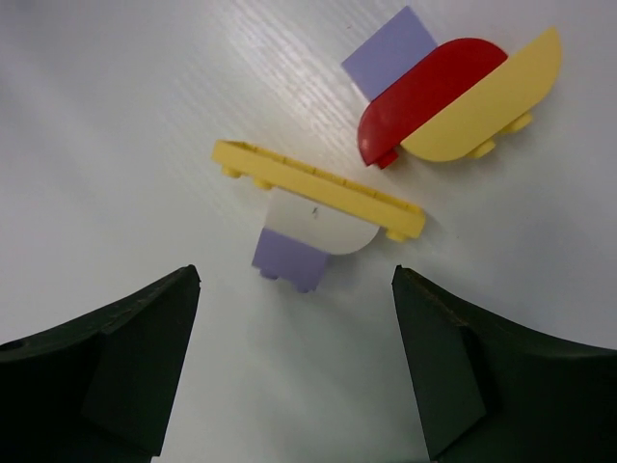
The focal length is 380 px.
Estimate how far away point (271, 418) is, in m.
0.223
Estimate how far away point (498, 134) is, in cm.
16.7
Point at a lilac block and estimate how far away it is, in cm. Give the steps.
Position in the image: (399, 45)
Edge pixels: (373, 35), (404, 72)
Span in the image = sqrt((404 - 373)**2 + (72 - 35)**2) = 48 px
Real span ~ 1.9 cm
Depth = focal length * real span / span in the image = 380 * 1.9 / 48 = 15.0 cm
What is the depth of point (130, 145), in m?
0.207
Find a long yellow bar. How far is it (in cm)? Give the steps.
Position in the image: (271, 169)
Edge pixels: (213, 149), (421, 228)
Span in the image = sqrt((421 - 213)**2 + (228 - 149)**2) = 222 px
Real span ~ 9.5 cm
Depth = focal length * real span / span in the image = 380 * 9.5 / 222 = 16.3 cm
